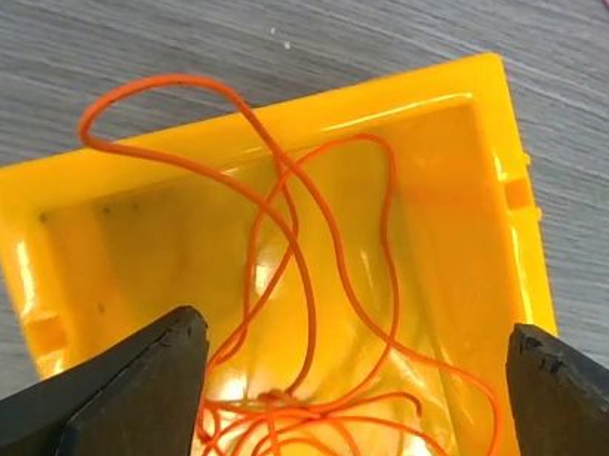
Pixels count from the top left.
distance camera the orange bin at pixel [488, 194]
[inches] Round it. 6 in.
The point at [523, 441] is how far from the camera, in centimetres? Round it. 13 cm.
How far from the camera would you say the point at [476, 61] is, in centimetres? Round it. 15 cm.
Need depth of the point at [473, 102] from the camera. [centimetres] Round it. 15 cm.
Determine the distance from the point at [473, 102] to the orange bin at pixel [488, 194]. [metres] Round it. 0.02 m.
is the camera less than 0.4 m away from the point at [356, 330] Yep.
